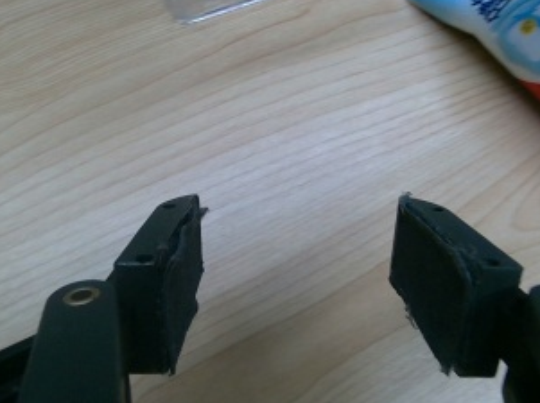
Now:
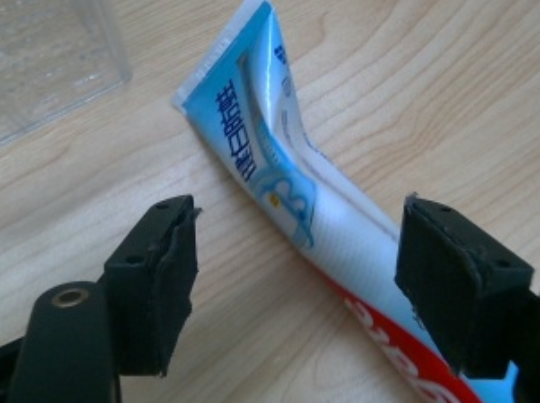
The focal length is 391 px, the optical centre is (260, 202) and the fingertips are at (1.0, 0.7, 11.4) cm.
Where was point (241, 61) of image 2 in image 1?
out of view
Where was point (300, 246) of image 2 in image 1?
out of view
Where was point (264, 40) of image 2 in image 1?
out of view
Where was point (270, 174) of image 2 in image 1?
out of view
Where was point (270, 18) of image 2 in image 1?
out of view
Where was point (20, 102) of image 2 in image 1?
out of view
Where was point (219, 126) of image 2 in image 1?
out of view
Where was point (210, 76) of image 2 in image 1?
out of view
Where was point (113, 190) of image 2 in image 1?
[347, 43]
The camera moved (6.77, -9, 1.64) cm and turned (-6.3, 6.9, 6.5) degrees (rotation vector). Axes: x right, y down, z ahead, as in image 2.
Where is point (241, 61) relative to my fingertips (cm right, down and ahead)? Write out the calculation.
Same point in image 1: out of view, so can't triangulate
Depth ≈ 13.9 cm
Right of the camera = (x − centre x) × depth ÷ focal length = (241 − 260) × 13.9 ÷ 391 = -0.7 cm
Down from the camera = (y − centre y) × depth ÷ focal length = (61 − 202) × 13.9 ÷ 391 = -5.0 cm
From the fingertips = (right, down, depth) − fingertips = (-0.7, -5.0, 13.9) − (1.0, 0.7, 11.4) = (-1.7, -5.7, 2.5) cm
Is that point where the fingertips would close? no
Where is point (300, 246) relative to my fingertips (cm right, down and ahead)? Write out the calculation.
Same point in image 1: out of view, so can't triangulate
Depth ≈ 12.9 cm
Right of the camera = (x − centre x) × depth ÷ focal length = (300 − 260) × 12.9 ÷ 391 = 1.3 cm
Down from the camera = (y − centre y) × depth ÷ focal length = (246 − 202) × 12.9 ÷ 391 = 1.5 cm
From the fingertips = (right, down, depth) − fingertips = (1.3, 1.5, 12.9) − (1.0, 0.7, 11.4) = (0.3, 0.8, 1.5) cm
Is that point where the fingertips would close? maybe
